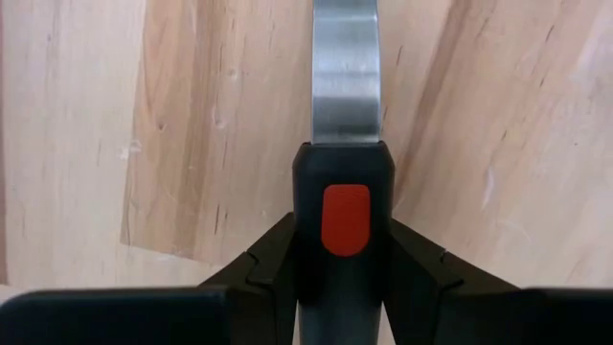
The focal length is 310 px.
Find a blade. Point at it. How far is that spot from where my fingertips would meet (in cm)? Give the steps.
Where the fingertips would meet: pixel (337, 229), depth ~ 11.0 cm
Blade: pixel (346, 22), depth ~ 7.9 cm
Ahead = object depth - fingertip depth = 7.9 - 11.0 = -3.1 cm
Right of the fingertips ~ -0.1 cm
Down from the fingertips ~ -5.8 cm
Total distance = sqrt(ahead**2 + right**2 + down**2) = sqrt((-3.1)**2 + (-0.1)**2 + (-5.8)**2) = 6.6 cm
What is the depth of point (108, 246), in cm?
11.5
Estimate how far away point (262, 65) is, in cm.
10.0
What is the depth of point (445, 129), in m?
0.105
